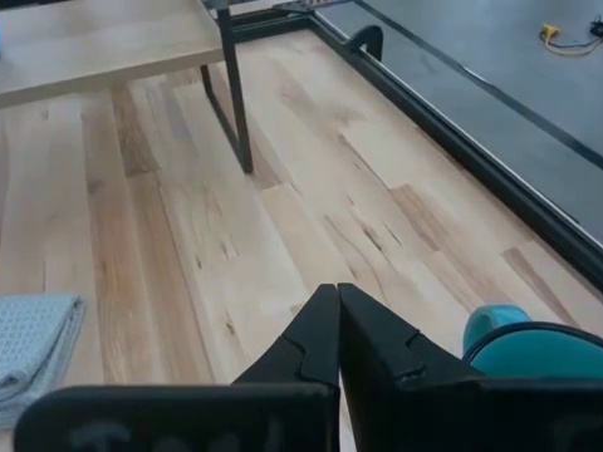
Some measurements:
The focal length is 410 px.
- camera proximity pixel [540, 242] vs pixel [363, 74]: pixel [540, 242]
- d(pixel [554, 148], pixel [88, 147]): 194.1 cm
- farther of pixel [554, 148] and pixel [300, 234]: pixel [554, 148]
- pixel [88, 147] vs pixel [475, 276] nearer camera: pixel [475, 276]
